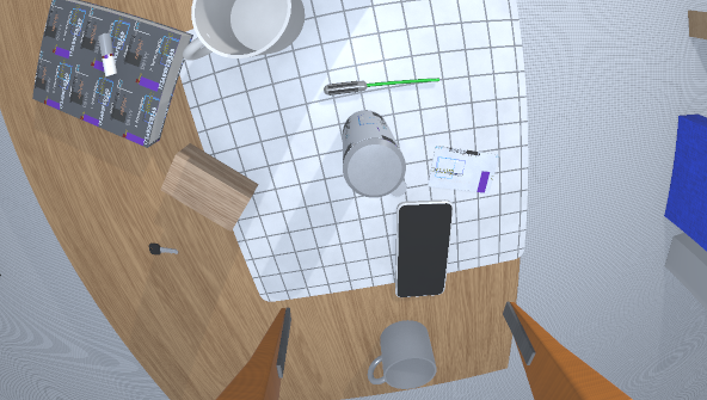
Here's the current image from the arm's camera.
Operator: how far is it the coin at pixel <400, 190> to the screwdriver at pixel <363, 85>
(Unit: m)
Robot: 0.140 meters
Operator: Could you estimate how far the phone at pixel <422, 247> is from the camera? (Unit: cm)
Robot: 47.8 centimeters
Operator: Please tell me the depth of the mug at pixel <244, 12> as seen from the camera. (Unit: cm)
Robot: 35.0 centimeters
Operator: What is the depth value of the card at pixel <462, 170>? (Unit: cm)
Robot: 44.0 centimeters
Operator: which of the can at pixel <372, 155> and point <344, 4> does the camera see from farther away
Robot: point <344, 4>
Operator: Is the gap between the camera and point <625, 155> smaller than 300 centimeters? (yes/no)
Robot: yes
